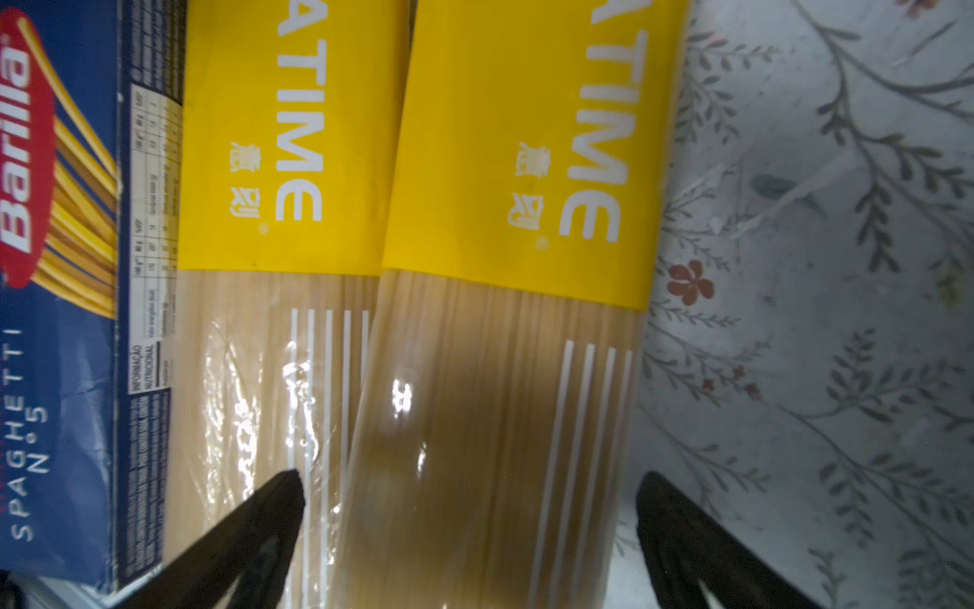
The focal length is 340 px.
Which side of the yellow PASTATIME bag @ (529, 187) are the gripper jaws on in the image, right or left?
Left
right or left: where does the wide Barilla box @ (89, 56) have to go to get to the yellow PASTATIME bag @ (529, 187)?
Right
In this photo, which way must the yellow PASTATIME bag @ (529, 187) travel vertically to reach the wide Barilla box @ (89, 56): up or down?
Up
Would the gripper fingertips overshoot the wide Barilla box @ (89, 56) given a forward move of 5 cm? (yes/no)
No
